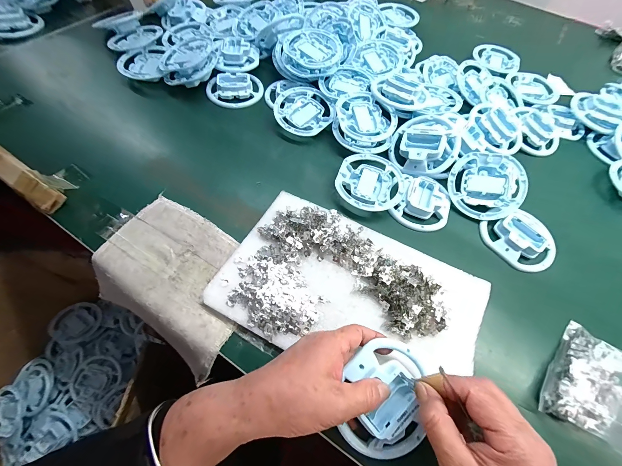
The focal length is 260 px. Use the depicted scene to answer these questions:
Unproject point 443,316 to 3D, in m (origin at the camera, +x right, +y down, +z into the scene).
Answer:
(0.158, 0.099, 0.315)

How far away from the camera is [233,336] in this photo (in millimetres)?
297

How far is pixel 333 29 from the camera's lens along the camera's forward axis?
552 mm

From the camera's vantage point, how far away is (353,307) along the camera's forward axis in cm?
31.5

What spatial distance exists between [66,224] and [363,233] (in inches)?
16.11

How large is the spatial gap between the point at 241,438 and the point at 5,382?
897 mm

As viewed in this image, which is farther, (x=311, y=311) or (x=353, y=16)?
(x=353, y=16)

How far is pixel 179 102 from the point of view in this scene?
19.89 inches

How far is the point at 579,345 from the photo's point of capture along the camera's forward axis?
310mm

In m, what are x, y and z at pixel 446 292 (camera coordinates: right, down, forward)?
(0.169, 0.074, 0.329)

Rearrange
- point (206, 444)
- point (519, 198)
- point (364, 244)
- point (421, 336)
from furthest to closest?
1. point (519, 198)
2. point (364, 244)
3. point (421, 336)
4. point (206, 444)

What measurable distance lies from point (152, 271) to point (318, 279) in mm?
203

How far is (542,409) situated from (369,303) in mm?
207

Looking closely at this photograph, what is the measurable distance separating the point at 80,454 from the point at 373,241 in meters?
0.356

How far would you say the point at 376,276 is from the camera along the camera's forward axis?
32.7 cm

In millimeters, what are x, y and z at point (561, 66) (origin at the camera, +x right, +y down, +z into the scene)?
(633, -421, 668)

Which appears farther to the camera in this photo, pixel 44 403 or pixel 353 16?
pixel 44 403

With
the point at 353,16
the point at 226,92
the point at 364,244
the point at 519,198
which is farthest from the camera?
the point at 353,16

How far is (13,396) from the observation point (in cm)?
63.5

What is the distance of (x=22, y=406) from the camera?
0.636 metres

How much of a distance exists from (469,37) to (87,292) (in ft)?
4.355

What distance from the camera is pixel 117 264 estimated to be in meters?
0.329

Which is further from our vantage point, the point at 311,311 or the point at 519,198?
the point at 519,198
